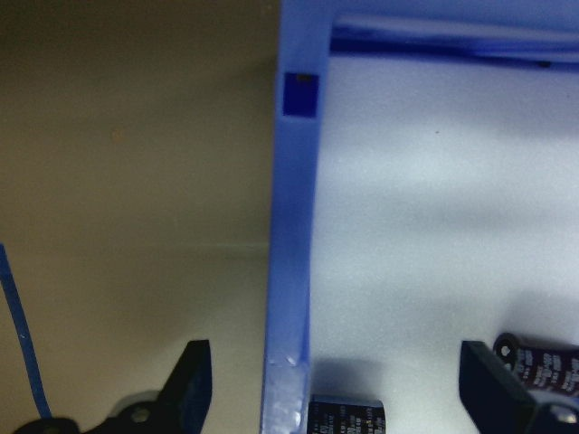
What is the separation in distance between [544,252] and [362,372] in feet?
0.439

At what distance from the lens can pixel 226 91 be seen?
0.766 feet

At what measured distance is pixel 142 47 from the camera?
0.227m

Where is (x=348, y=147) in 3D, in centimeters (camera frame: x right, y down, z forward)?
(3.1, -3.9, 23.2)

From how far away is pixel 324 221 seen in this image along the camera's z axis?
23.9cm

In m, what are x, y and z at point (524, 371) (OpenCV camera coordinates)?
(0.132, 0.088, 0.239)

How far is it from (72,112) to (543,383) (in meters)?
0.310

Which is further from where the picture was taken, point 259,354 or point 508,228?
point 259,354

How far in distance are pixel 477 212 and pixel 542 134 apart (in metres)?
0.053

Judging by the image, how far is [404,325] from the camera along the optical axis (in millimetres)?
263

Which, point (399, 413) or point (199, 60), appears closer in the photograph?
point (199, 60)

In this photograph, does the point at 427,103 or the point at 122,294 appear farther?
the point at 122,294

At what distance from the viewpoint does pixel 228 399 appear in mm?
310

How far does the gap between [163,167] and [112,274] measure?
3.31 inches

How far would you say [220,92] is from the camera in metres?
0.234

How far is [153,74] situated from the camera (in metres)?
0.232

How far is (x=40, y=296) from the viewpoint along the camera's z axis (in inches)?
11.20

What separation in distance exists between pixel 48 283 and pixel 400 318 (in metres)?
0.233

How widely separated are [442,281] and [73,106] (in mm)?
239

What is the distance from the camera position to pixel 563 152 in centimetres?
22.7

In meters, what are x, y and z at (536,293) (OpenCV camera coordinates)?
(0.146, 0.046, 0.251)
